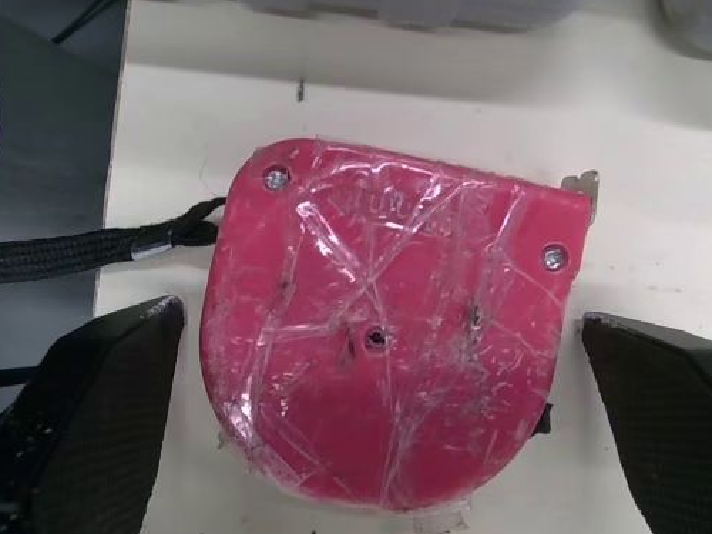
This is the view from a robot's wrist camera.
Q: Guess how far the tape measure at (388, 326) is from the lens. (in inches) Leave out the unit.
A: 3.4
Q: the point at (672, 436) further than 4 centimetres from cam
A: yes
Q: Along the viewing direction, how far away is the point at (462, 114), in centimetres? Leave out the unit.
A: 10.5
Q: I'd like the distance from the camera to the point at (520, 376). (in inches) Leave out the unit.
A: 3.4
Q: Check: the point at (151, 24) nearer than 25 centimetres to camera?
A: yes
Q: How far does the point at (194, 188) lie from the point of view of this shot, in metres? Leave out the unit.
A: 0.102
